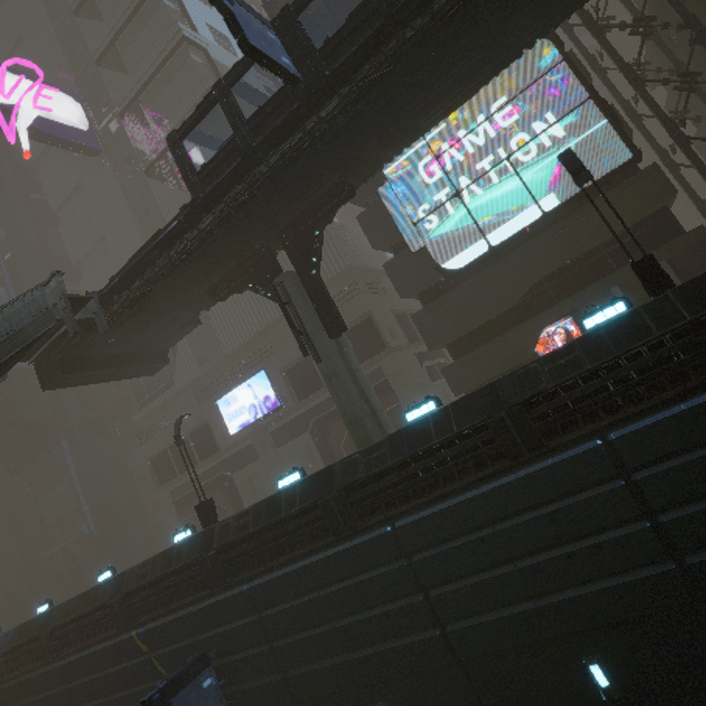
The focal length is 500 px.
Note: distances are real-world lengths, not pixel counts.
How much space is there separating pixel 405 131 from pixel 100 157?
35.4m

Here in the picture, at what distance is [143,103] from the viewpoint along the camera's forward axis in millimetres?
39555

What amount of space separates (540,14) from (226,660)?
913 inches

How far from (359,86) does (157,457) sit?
116 feet

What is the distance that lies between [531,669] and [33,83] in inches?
1933

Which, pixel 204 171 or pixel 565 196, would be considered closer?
pixel 204 171

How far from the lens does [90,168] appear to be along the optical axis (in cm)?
4248

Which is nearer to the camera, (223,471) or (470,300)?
(470,300)

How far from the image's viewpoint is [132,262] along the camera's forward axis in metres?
19.3

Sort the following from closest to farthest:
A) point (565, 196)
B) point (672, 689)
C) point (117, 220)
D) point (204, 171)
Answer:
1. point (672, 689)
2. point (204, 171)
3. point (565, 196)
4. point (117, 220)

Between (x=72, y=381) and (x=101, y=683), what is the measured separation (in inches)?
487

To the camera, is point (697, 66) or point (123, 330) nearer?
point (123, 330)

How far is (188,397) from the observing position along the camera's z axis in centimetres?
3858

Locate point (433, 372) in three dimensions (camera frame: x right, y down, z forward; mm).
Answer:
(5455, 1200, 34235)

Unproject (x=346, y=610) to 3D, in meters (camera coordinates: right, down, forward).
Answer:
(-0.21, 7.38, 14.98)

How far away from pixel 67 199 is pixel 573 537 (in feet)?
161

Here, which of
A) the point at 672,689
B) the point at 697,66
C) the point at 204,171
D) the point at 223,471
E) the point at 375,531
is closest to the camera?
the point at 672,689

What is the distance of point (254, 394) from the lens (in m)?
35.2

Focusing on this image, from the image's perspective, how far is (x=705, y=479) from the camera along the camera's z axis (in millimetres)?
10522

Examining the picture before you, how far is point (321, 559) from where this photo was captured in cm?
1525

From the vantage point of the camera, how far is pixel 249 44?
1236cm

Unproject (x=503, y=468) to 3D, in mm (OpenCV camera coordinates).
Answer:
(3790, 2876, 12889)

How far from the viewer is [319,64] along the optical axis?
14597 millimetres
